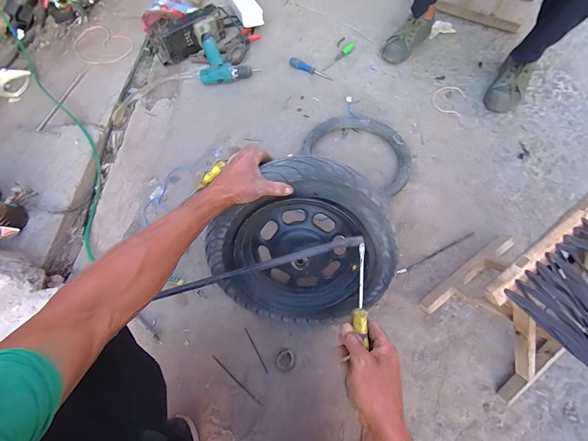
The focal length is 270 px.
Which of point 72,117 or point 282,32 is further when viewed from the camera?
point 282,32

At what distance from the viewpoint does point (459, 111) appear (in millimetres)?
926

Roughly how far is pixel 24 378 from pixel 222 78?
1007 millimetres

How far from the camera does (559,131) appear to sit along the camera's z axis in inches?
34.48

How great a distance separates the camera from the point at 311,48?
1089mm

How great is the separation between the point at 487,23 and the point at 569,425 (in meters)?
1.354

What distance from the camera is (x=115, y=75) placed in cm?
104.2

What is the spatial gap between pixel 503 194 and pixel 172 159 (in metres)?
1.014

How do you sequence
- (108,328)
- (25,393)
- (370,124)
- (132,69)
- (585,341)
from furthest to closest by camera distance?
1. (132,69)
2. (370,124)
3. (585,341)
4. (108,328)
5. (25,393)

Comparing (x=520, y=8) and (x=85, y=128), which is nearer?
(x=85, y=128)

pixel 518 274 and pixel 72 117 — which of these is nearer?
pixel 518 274

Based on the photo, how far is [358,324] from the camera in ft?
1.281

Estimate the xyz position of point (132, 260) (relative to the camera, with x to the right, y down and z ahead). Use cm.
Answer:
(-20.9, 5.3, 34.8)

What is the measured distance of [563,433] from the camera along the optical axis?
1.874ft

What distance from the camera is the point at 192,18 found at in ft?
3.319

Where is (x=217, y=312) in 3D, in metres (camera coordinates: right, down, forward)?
(-0.196, 0.235, 0.688)

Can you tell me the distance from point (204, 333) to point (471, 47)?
138.2cm

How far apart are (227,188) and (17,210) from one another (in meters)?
0.754

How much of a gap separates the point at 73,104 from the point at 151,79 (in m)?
0.287

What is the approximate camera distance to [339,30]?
1129 millimetres

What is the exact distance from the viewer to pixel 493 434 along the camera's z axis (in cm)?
57.5

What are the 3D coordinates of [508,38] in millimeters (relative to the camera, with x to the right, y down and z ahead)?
(850, -721, 1073)

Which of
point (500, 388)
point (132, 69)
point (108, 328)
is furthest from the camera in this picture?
point (132, 69)
